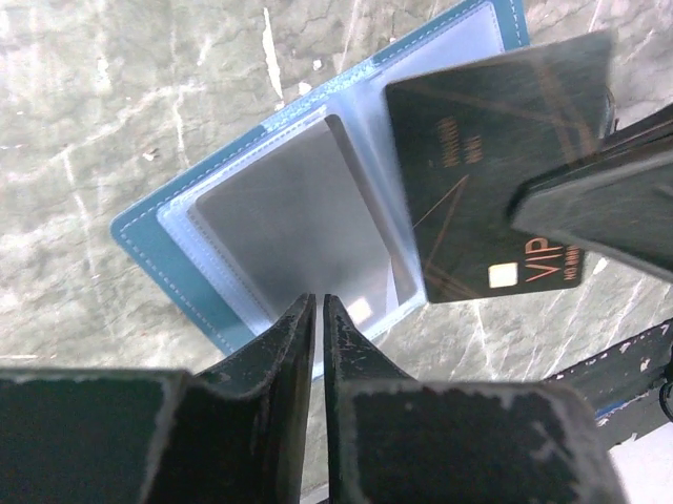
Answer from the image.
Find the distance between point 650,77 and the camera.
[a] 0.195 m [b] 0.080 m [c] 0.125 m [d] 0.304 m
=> [a] 0.195 m
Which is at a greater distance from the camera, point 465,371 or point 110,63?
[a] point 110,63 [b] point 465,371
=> [b] point 465,371
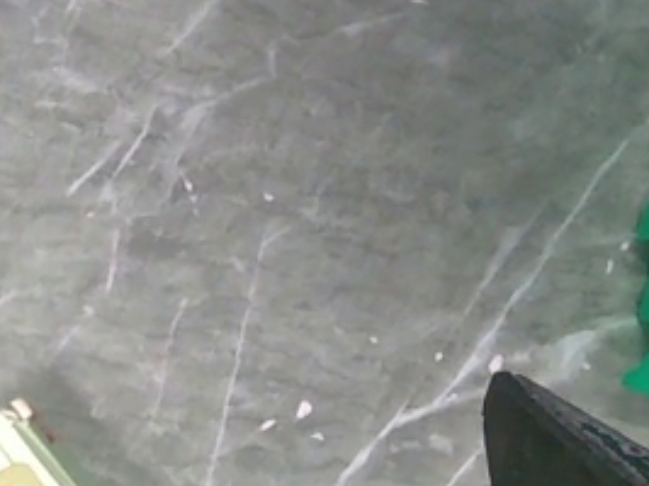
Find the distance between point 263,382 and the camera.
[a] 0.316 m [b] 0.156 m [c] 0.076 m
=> [a] 0.316 m
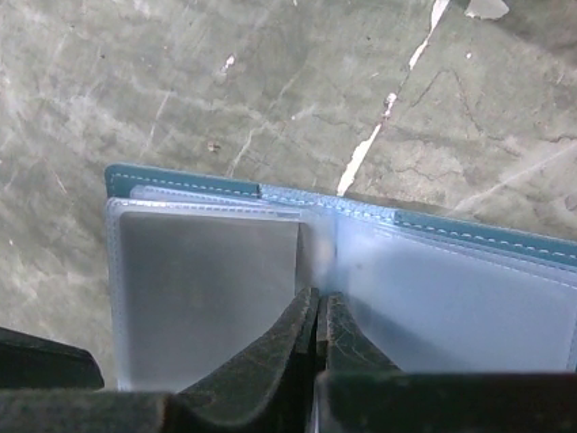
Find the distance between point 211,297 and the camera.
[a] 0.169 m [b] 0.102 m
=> [a] 0.169 m
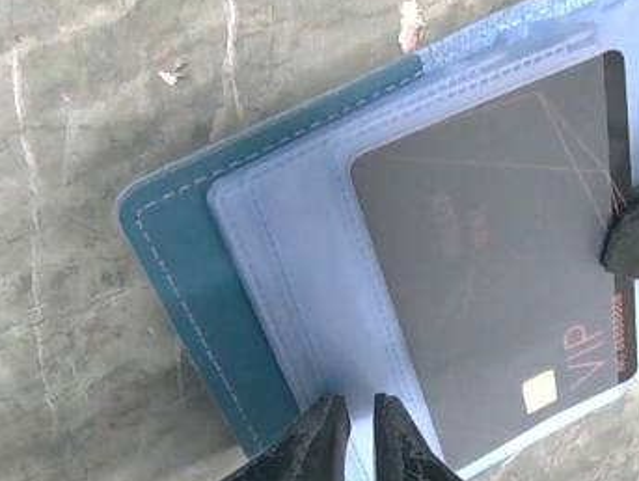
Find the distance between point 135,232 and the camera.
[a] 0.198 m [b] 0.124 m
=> [b] 0.124 m
